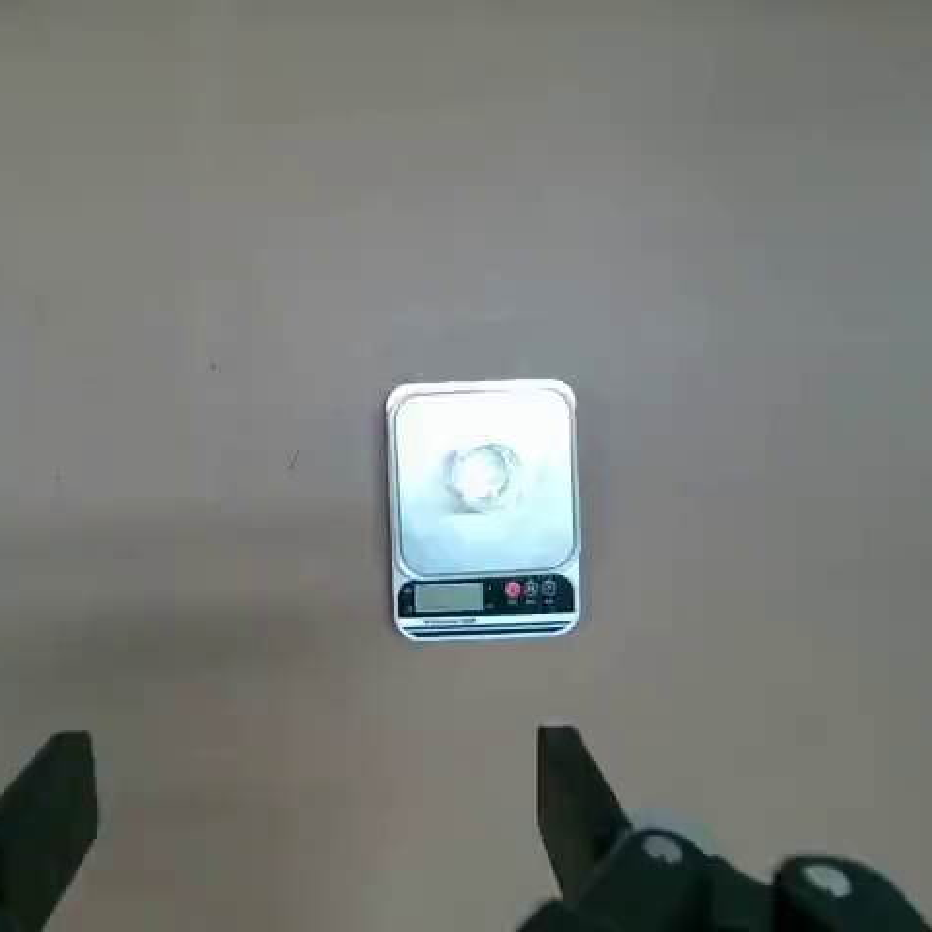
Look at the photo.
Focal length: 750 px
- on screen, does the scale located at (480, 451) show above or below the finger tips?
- The scale located at (480, 451) appears above the finger tips in the frame.
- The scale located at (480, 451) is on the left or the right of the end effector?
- The answer is right.
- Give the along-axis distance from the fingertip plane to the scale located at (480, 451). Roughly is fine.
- Still 17 inches.
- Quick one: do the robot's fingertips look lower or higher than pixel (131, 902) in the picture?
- The robot's fingertips are higher in the picture.
